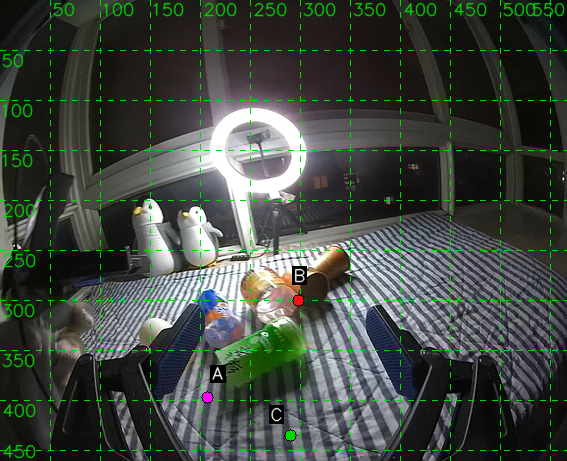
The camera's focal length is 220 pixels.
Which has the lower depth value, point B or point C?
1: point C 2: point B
1
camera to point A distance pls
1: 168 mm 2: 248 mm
2
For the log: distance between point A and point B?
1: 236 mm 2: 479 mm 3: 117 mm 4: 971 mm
1
